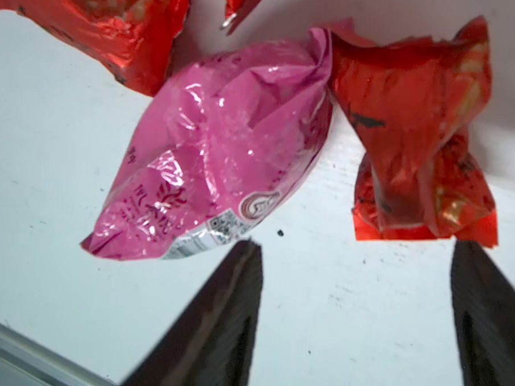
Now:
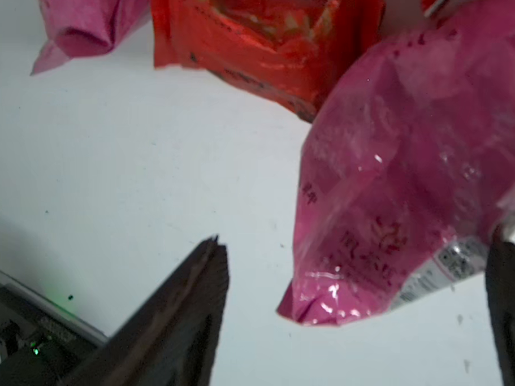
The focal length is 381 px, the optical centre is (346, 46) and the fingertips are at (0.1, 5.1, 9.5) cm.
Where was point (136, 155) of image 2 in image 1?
out of view
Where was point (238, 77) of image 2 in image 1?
[62, 34]
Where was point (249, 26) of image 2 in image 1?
out of view
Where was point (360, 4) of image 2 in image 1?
[172, 1]
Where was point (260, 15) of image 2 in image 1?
out of view
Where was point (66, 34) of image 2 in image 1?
out of view
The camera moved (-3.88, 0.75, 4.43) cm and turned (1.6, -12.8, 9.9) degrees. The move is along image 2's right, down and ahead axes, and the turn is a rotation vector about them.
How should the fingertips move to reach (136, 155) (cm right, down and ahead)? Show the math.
In image 1: out of view, so can't triangulate
Estimated depth ≈ 21.3 cm
Right of the camera ≈ -11.8 cm
Down from the camera ≈ 5.7 cm
Offset = (right, down, depth) - fingertips = (-11.8, 5.7, 21.3) - (0.1, 5.1, 9.5) = (-11.9, 0.6, 11.8) cm
If I closed now, would that point be between the fingertips? no
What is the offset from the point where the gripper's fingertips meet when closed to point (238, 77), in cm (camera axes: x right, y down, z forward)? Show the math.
In image 1: (62, 34)
Lens distortion: small
Without the rotation = (62, 34) rotated by (-1.6, 12.8, -9.9) degrees = (179, 82)
Parallax in x = 179 - 238 = -59 px
Pixels from centre = 179 - 346 = -167 px
Depth = (focal length * move right - pixels from centre * move ahead) / parallax = (381 * (-3.88) - (-167) * 4.43) / (-59) = (-1478.28 - (-739.81)) / (-59) = -738.47 / (-59) = 12.5 cm
Right of the camera = (x - centre x) * depth / focal length = (238 - 346) * 12.5 / 381 = -3.5 cm
Down from the camera = (y - centre y) * depth / focal length = (77 - 46) * 12.5 / 381 = 1.0 cm
Offset = (right, down, depth) - fingertips = (-3.5, 1.0, 12.5) - (0.1, 5.1, 9.5) = (-3.6, -4.1, 3.0) cm
If I closed now, would that point be between the fingertips? no
